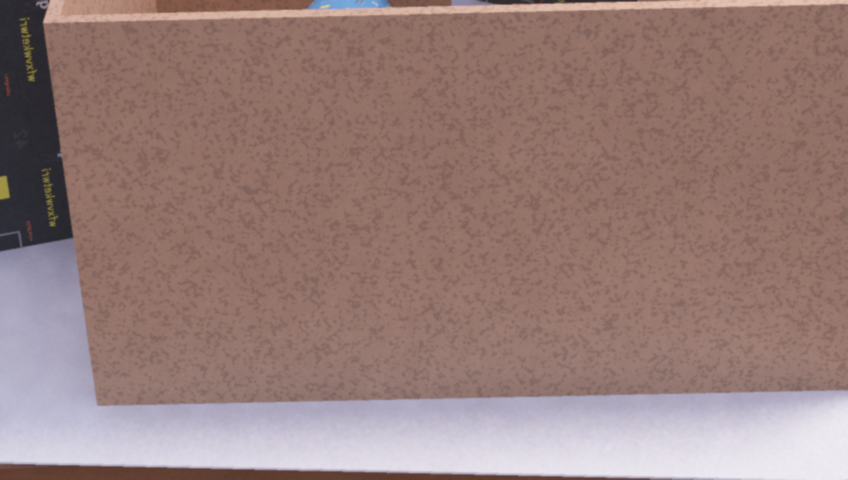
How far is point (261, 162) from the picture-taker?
1025mm

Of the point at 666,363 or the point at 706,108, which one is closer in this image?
the point at 706,108

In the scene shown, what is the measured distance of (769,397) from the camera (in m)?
1.097

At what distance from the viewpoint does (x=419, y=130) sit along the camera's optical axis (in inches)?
39.97

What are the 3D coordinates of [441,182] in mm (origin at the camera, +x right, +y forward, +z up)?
(8, 1031, 27)

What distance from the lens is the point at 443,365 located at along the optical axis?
109.2cm

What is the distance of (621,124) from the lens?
1013mm

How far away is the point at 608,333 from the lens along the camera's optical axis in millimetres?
1081

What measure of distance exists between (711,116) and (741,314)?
0.116 metres

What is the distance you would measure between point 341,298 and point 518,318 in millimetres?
88

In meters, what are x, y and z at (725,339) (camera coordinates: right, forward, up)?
(0.150, 1.083, -0.050)

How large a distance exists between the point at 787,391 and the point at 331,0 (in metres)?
0.316

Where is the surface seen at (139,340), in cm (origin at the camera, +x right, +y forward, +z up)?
(-14.2, 108.3, -5.0)

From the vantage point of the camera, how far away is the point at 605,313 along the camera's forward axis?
1074 mm

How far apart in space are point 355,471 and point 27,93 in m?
0.290

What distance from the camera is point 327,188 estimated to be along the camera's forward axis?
103.3 cm

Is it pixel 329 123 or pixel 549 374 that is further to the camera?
pixel 549 374

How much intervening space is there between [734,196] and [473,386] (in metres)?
0.168

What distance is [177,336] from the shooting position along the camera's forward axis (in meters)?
1.082

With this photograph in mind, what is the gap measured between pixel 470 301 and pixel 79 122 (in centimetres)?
21.0
